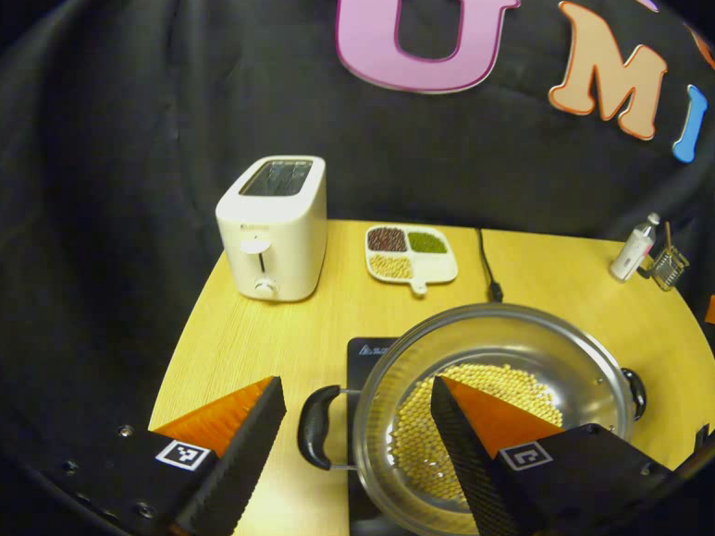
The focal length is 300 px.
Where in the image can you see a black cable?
(486,265)

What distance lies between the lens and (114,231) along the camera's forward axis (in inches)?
17.63

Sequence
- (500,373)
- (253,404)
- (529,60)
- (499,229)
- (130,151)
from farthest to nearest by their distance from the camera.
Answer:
(499,229) > (130,151) > (529,60) > (500,373) > (253,404)

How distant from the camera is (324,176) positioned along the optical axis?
1.414 feet

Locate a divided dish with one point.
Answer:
(411, 254)

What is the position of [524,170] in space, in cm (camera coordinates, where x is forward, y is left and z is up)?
(49.7, -33.8, 22.0)

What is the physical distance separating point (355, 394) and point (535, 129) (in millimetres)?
573

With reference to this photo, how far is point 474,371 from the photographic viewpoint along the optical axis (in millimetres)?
254

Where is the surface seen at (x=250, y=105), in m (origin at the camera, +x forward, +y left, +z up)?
(0.442, 0.199, 0.337)

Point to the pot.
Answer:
(497,365)

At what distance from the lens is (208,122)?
17.88 inches

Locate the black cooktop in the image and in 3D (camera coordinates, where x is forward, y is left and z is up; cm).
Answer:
[367, 351], at (31.2, -1.1, -10.4)

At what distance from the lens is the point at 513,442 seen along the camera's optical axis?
0.243ft

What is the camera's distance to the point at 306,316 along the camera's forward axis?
39.7cm

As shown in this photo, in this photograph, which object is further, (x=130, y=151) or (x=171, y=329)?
(x=171, y=329)

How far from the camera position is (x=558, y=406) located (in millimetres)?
221

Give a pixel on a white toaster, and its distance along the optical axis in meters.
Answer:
[273, 228], 0.330 meters

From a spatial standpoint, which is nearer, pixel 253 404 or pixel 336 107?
pixel 253 404

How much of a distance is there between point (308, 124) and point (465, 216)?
0.388 metres

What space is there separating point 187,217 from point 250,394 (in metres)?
0.614

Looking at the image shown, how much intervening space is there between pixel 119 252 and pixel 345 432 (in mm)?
580

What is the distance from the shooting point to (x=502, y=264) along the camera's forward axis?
51.3 cm
